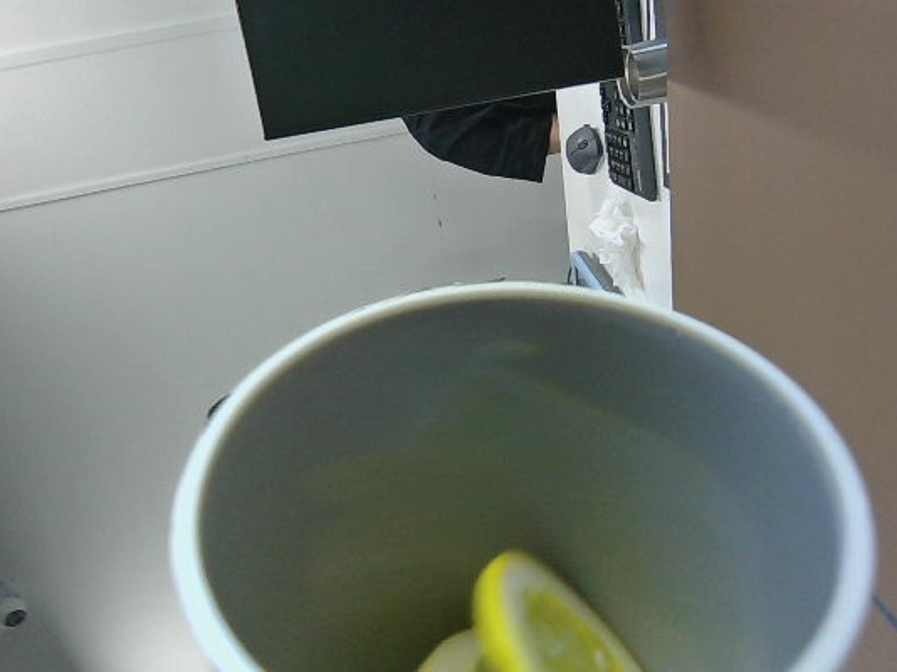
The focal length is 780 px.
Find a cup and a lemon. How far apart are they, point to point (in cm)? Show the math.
Cup: at (444, 429), depth: about 13.5 cm
Lemon: at (533, 622), depth: about 14.0 cm
Gap in the image plane: about 3.9 cm
Depth gap = 14.0 - 13.5 = 0.5 cm
Distance = sqrt(gap in the image plane^2 + depth gap^2) = sqrt(3.9^2 + 0.5^2) = 3.9 cm
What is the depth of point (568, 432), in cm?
13.8
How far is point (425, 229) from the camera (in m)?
2.777
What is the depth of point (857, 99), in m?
0.432
